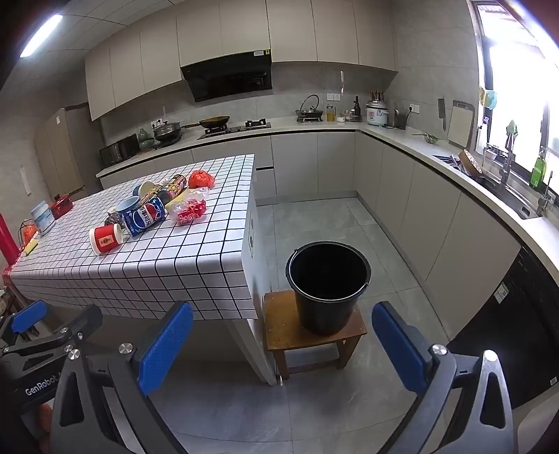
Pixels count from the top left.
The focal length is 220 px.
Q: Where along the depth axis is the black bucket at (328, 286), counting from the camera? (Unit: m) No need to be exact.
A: 0.8 meters
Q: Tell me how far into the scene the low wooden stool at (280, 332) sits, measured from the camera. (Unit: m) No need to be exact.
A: 0.7 meters
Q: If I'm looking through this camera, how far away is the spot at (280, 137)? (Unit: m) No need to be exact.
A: 1.9 meters
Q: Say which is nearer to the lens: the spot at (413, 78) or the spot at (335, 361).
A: the spot at (335, 361)
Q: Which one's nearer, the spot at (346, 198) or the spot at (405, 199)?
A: the spot at (405, 199)
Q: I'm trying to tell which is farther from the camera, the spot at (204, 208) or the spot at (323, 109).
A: the spot at (323, 109)
